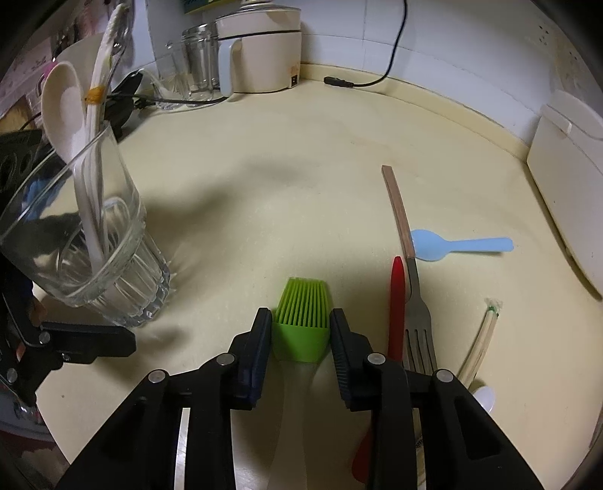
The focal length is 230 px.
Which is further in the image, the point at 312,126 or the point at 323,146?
the point at 312,126

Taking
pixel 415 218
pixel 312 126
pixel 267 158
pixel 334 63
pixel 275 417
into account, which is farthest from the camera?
pixel 334 63

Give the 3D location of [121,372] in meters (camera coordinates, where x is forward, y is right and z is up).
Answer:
(0.106, -0.116, -0.076)

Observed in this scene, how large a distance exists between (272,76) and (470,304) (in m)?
0.46

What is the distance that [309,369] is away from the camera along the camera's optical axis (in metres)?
0.11

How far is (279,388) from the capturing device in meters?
0.11

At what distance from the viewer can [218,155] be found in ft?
0.77

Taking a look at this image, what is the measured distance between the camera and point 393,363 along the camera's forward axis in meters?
0.07

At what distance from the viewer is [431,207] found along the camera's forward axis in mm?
185

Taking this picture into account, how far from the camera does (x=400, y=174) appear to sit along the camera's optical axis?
212mm

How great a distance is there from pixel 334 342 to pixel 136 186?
26.3cm

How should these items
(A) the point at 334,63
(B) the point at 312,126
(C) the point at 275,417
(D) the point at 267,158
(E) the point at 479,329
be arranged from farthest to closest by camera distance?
(A) the point at 334,63
(B) the point at 312,126
(D) the point at 267,158
(E) the point at 479,329
(C) the point at 275,417

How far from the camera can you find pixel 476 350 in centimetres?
11.2

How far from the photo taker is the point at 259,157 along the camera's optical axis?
0.750 feet

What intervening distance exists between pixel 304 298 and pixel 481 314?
0.427 feet

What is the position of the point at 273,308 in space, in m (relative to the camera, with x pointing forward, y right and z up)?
(0.135, -0.015, -0.030)

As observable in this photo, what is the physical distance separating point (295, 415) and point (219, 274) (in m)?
0.10

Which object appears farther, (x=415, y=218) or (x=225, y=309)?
(x=415, y=218)

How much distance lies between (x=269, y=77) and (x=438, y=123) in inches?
12.79

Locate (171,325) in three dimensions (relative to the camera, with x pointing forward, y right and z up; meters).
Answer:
(0.127, -0.080, -0.043)

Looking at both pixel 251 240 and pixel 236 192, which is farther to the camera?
pixel 236 192

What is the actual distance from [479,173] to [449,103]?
0.733 feet

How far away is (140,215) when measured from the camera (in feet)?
0.34
